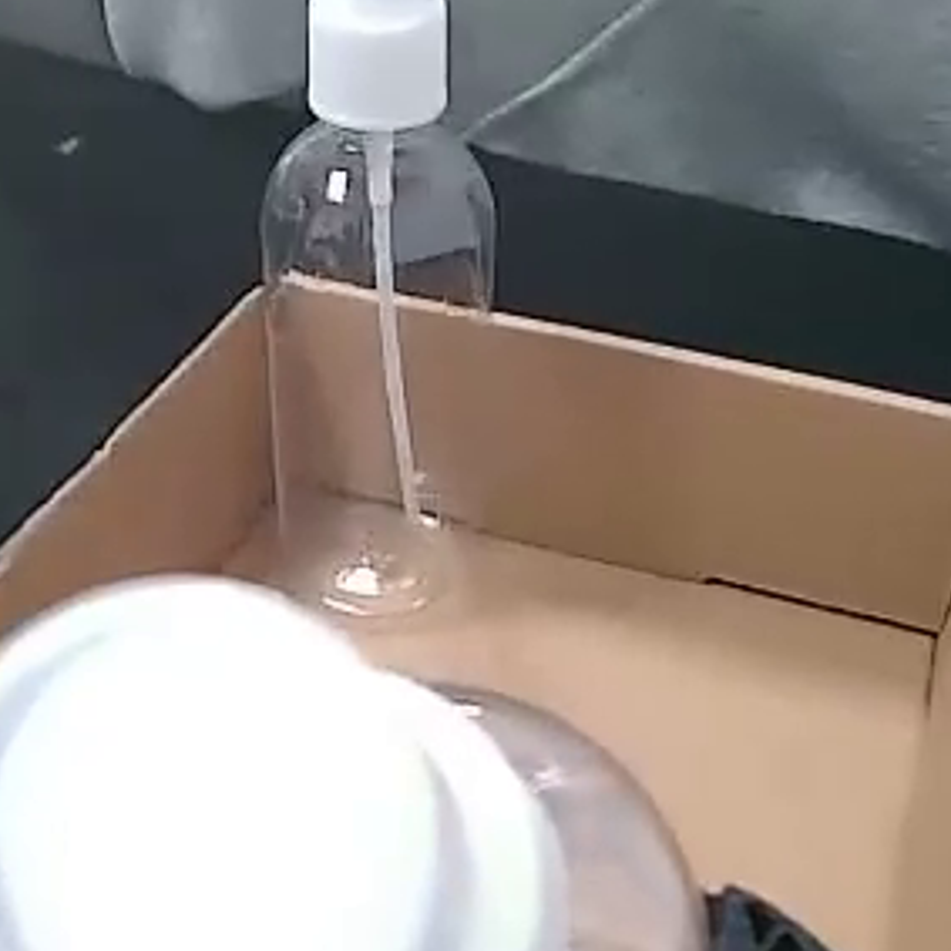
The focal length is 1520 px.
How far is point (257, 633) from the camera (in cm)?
7.4
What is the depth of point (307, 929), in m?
0.072
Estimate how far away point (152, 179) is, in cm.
45.5
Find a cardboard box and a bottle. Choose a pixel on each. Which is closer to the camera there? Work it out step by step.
Cardboard box: pixel (734, 566), depth ~ 32.2 cm
Bottle: pixel (378, 203), depth ~ 26.4 cm
Compare the depths: 26.4 < 32.2
Answer: bottle
